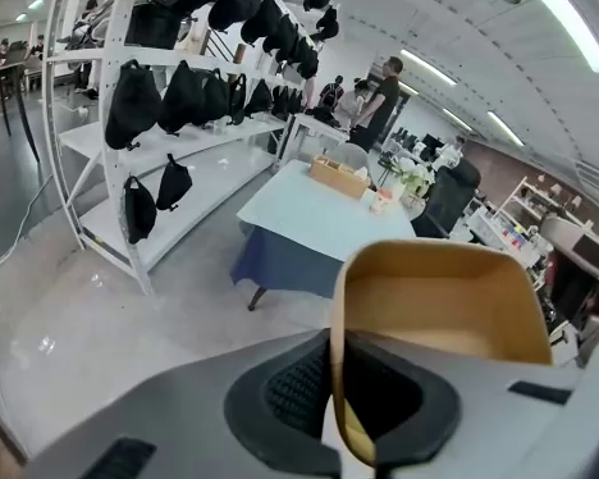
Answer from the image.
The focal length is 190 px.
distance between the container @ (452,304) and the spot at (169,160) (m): 0.957
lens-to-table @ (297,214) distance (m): 0.675
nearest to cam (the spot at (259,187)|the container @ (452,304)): container @ (452,304)
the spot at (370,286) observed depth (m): 0.148
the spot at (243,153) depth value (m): 2.111
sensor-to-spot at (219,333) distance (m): 0.907
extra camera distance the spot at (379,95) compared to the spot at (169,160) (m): 1.007
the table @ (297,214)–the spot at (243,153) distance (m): 1.812
